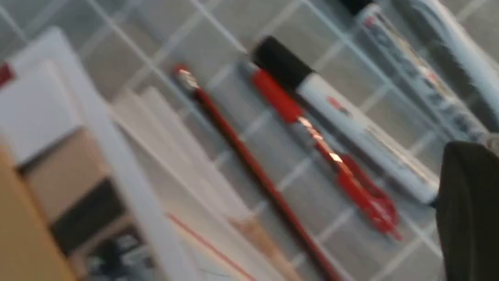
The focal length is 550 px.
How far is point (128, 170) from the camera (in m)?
0.306
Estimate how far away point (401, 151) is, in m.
0.320
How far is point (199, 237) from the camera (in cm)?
31.7
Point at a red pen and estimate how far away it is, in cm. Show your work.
Location: (371, 200)
Edge pixels: (246, 63), (396, 227)
Span in the image = sqrt((396 - 246)^2 + (227 - 63)^2) = 222 px
True span ≈ 13.0 cm
Distance from the camera = focal length * true span / span in the image = 550 * 13.0 / 222 = 32.2 cm
